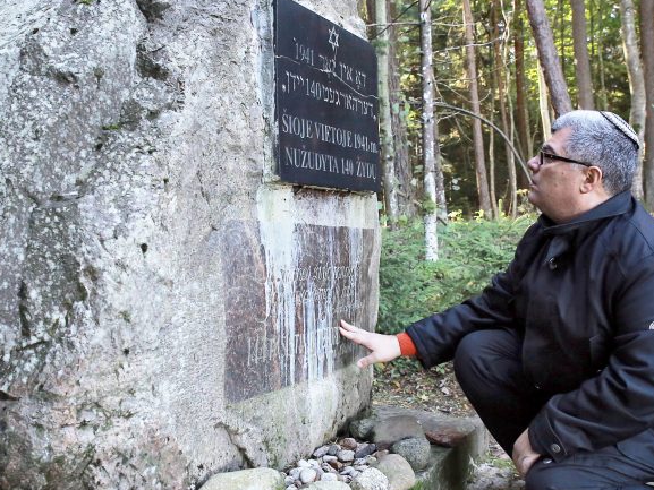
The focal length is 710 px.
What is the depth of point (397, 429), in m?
3.200
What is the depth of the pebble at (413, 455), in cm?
292.2
